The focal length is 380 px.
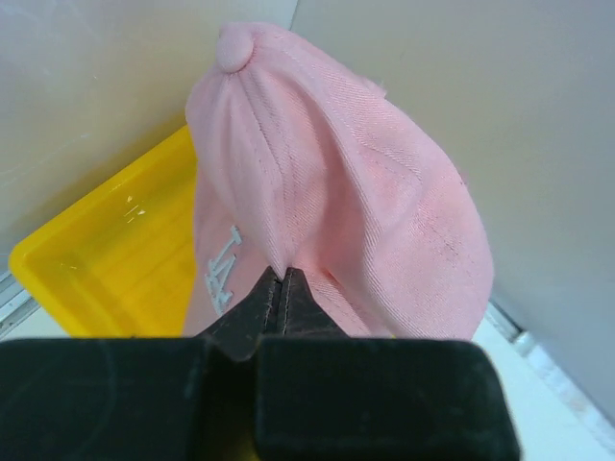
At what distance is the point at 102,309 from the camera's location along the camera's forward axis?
1.112 feet

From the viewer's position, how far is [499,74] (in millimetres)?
269

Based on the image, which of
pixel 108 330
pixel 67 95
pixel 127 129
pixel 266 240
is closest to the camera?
pixel 266 240

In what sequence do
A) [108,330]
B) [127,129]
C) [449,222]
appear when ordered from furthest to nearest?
[108,330] > [127,129] > [449,222]

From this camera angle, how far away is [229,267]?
0.523ft

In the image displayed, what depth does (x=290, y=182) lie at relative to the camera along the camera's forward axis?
142 mm

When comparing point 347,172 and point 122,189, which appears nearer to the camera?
point 347,172

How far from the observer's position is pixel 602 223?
297 millimetres

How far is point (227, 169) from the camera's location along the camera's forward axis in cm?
14.9

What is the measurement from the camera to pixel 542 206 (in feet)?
1.067

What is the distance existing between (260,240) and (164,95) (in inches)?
8.82

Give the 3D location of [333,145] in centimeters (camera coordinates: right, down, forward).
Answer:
(1.3, -3.3, 14.2)

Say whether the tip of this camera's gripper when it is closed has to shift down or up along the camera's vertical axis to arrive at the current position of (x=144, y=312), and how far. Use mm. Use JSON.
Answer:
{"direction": "down", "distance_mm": 58}

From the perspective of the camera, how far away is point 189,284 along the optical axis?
374 mm

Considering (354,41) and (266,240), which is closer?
(266,240)

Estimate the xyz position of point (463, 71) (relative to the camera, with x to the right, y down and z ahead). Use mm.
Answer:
(125, -125, 287)

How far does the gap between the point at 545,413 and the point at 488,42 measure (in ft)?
1.431

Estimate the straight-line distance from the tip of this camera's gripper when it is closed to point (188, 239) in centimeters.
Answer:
25.4

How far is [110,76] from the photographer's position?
0.238 meters

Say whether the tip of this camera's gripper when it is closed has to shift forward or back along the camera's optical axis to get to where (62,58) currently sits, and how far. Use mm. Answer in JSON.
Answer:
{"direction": "forward", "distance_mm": 49}

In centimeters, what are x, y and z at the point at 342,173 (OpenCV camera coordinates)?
(1.6, -2.3, 14.3)

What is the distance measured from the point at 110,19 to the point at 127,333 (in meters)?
0.258

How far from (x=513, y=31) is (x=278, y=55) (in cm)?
18.7

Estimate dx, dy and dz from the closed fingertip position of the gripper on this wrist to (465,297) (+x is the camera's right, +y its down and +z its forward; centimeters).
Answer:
(7.3, 0.9, 0.5)

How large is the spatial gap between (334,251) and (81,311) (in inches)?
10.19

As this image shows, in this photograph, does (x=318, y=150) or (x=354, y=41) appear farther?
(x=354, y=41)
